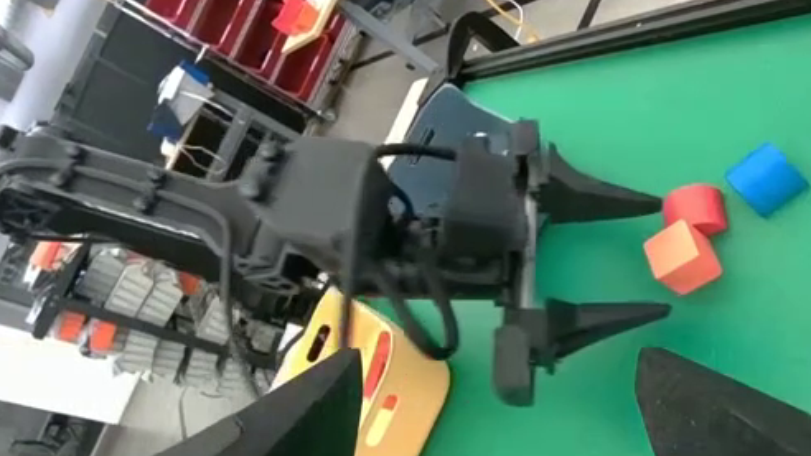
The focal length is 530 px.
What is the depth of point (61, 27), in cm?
345.4
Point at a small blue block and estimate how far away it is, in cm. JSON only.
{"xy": [767, 181], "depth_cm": 30.4}
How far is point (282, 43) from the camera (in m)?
3.646
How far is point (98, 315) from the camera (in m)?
2.206
